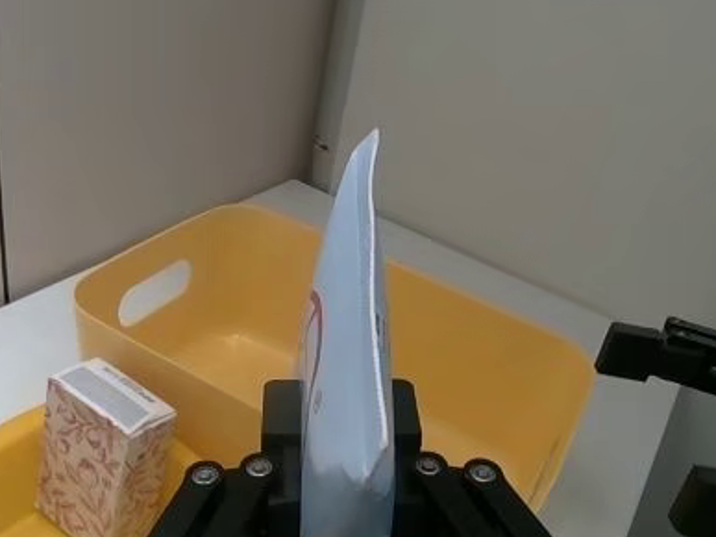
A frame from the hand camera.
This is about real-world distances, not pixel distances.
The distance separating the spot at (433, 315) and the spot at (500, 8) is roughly 15 inches.
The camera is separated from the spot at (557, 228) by 31 inches.
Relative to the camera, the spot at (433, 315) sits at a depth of 21 inches.
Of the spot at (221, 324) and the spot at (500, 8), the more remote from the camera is the spot at (500, 8).
